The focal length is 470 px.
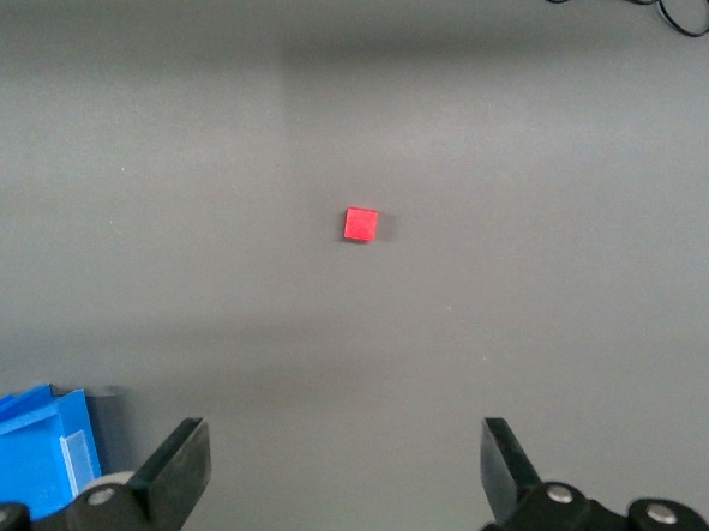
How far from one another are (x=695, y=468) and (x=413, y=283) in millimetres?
491

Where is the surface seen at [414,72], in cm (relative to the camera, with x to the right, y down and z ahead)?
(7.3, -23.6, 56.6)

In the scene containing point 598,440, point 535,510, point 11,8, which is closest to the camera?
point 535,510

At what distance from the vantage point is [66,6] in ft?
1.85

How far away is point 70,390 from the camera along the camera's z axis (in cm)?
64.8

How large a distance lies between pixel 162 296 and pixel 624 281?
61.3 cm

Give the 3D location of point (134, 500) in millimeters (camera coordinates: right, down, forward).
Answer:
(-52, 56, 110)

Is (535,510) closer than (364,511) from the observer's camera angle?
Yes

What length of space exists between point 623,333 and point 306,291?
430mm

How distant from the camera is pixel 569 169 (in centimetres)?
57.9

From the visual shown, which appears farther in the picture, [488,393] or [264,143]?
[488,393]

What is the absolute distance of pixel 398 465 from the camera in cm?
65.4

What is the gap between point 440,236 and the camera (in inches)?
23.56

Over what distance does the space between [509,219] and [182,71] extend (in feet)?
1.47

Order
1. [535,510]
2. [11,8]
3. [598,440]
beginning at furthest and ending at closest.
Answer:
[598,440] → [11,8] → [535,510]

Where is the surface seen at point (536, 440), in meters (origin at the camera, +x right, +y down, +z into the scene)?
(0.257, 0.247, 0.642)

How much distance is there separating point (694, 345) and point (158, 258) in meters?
0.73

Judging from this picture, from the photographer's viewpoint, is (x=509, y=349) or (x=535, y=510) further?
(x=509, y=349)

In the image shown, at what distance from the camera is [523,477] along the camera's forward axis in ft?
0.37

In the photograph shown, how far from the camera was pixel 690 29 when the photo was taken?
0.55 meters

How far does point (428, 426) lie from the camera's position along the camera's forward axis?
64.3cm

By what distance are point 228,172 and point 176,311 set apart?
0.651 ft

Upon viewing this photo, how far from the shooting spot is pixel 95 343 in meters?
0.64
